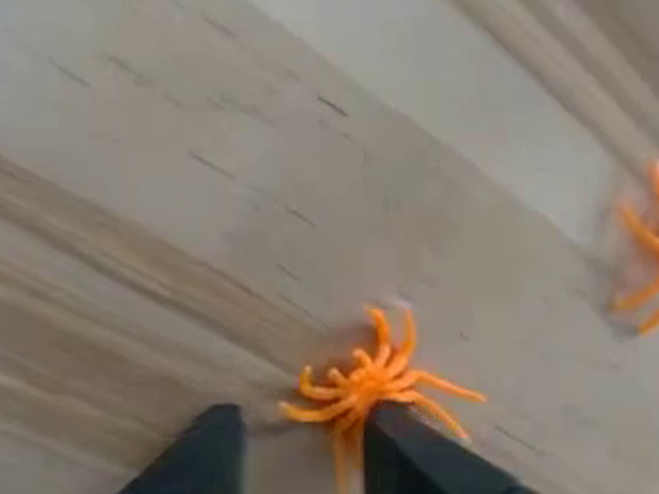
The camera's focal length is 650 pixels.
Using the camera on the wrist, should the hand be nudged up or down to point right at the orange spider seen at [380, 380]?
Up.

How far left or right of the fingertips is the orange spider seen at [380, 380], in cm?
1 centimeter to the right.

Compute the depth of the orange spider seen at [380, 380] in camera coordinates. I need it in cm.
~10 centimeters.

